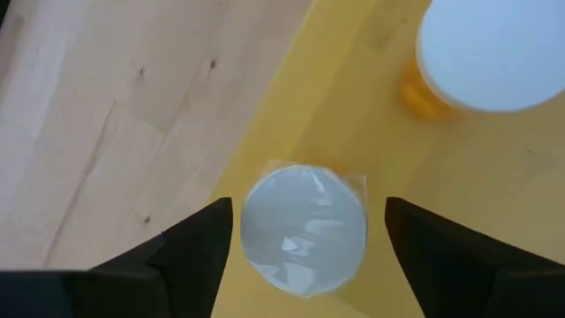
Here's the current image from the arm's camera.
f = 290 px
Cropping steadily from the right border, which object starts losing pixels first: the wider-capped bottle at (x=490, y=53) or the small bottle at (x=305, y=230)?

the wider-capped bottle

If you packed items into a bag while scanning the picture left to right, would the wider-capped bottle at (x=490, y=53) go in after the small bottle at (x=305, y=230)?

yes

